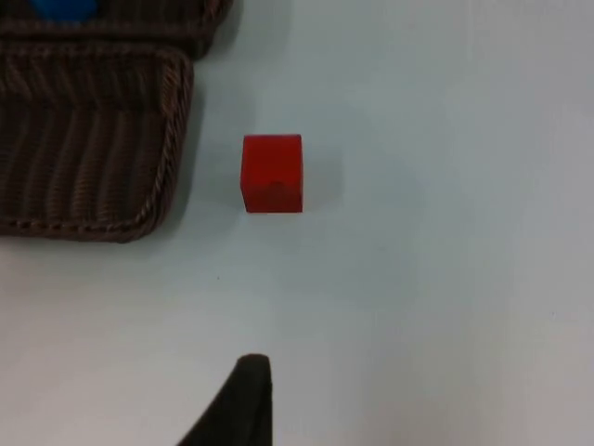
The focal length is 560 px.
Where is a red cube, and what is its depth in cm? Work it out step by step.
Pixel: (272, 172)
Endpoints: (271, 135), (271, 213)
Size in pixels = 213 − 135 = 78 px
True size ≈ 6.6 cm
Distance from the camera = focal length × true size / size in pixels = 560 × 6.6 / 78 = 47.4 cm
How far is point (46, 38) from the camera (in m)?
0.512
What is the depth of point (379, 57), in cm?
57.3
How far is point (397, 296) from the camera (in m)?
0.449
